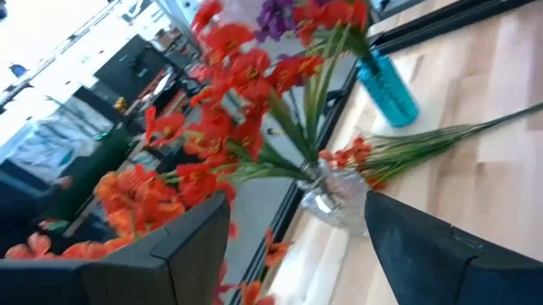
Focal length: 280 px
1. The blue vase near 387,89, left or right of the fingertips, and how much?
right: 0.164 m
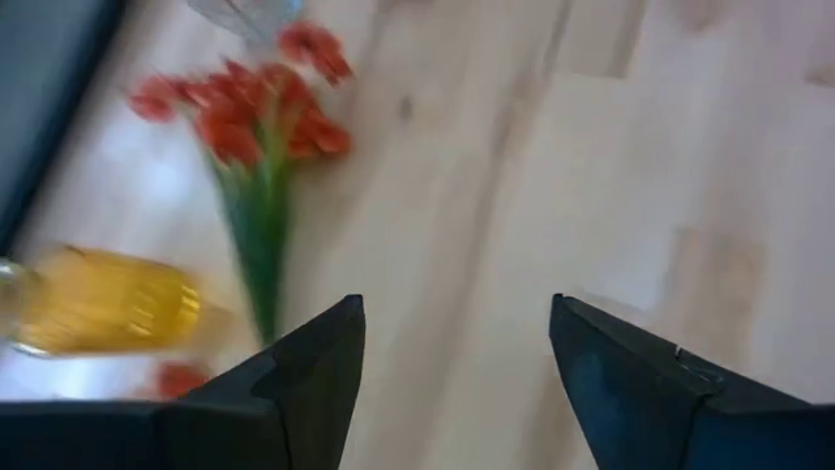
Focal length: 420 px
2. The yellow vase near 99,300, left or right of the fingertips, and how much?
left: 0.188 m
